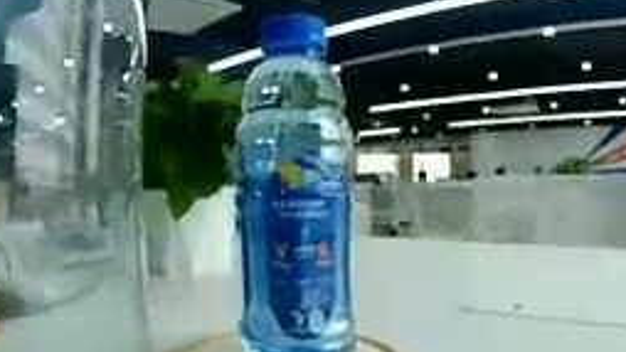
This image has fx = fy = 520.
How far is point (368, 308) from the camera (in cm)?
53.1
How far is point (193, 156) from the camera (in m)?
0.67
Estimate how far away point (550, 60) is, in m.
4.69
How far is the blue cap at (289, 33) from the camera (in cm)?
30.2
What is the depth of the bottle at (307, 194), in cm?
29.0
